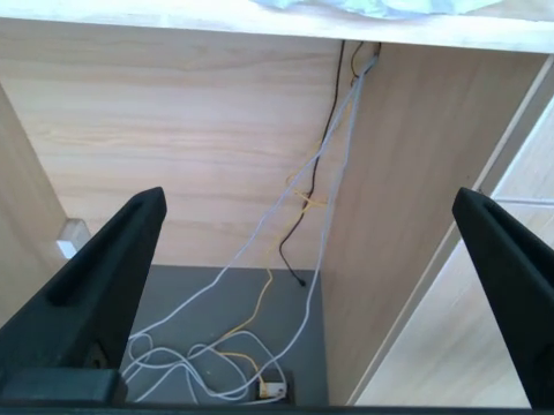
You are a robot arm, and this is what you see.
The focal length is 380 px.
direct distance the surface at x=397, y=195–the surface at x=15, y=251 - 0.793 meters
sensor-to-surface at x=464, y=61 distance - 0.381 meters
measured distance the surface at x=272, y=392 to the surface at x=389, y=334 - 0.521 meters
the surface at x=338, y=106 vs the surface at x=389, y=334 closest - the surface at x=389, y=334
